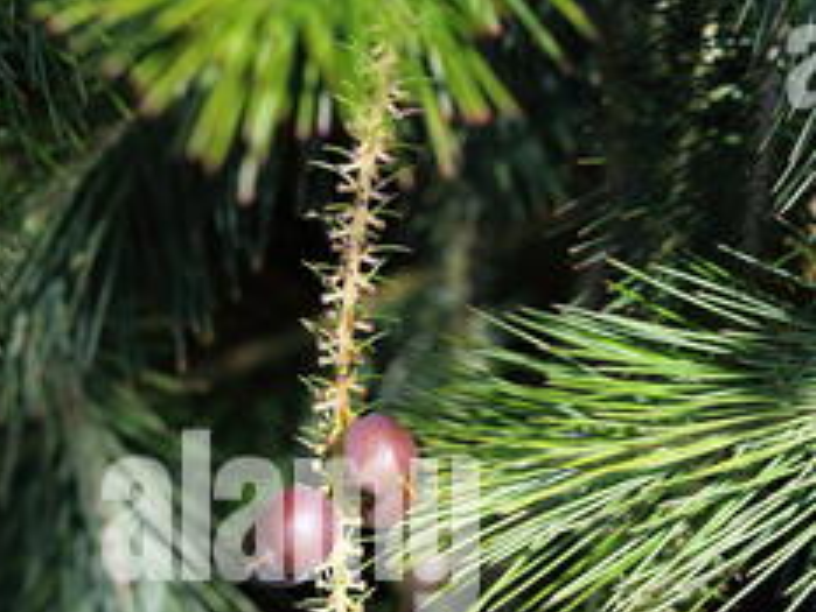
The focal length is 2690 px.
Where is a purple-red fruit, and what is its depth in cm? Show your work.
Position in the image: (379, 466)
Opposite edges: (372, 414), (390, 526)
Span in pixels = √((390 − 372)² + (526 − 414)²) = 113 px
Physical span ≈ 1.5 cm
Distance from the camera = focal length × physical span / span in pixels = 2690 × 1.5 / 113 = 35.7 cm
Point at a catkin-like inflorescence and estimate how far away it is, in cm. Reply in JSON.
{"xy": [355, 596], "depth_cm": 34.4}
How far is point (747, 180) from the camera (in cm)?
38.5
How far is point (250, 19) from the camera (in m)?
0.28
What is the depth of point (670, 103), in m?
0.41
